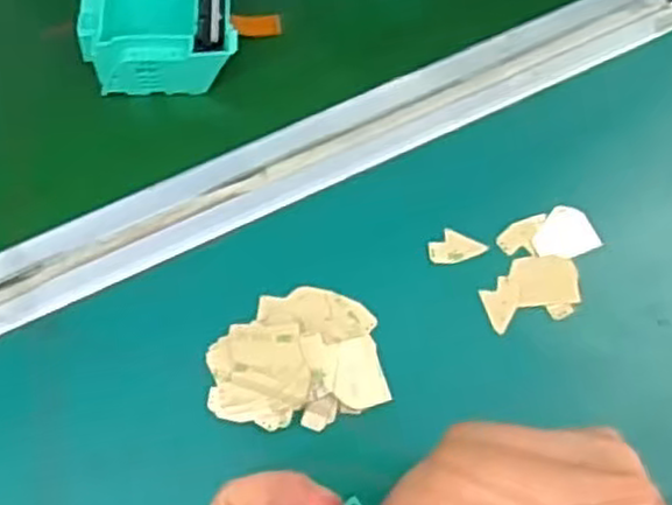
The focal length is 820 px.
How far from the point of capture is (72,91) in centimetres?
40.8

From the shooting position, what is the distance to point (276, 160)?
395mm

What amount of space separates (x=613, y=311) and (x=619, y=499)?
183mm

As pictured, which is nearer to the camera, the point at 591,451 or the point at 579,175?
the point at 591,451

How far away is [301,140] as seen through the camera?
396mm

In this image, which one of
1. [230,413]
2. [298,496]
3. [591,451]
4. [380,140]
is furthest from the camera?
[380,140]

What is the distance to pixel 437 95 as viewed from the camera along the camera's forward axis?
405 millimetres

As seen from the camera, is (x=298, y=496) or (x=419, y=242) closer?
(x=298, y=496)

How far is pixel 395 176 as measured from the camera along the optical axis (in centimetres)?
39.3

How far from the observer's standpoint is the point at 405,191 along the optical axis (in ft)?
1.28

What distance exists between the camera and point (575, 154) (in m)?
0.40

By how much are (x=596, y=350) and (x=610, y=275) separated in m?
0.04

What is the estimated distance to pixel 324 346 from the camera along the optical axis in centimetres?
36.6

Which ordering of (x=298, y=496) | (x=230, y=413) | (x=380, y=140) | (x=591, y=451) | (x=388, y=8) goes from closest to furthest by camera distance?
1. (x=591, y=451)
2. (x=298, y=496)
3. (x=230, y=413)
4. (x=380, y=140)
5. (x=388, y=8)

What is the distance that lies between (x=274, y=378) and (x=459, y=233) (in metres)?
0.11

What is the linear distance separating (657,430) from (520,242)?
0.318 feet

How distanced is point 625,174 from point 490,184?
2.57 inches

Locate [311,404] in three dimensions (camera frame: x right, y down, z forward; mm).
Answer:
(-11, 64, 359)

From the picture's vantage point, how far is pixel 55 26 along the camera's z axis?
41.0cm

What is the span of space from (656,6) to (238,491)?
32.9 cm

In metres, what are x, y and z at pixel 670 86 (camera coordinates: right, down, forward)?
(0.167, -0.083, 0.415)

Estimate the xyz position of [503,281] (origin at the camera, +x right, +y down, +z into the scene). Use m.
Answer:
(0.076, 0.013, 0.383)

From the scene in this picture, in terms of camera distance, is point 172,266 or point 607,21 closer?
point 172,266
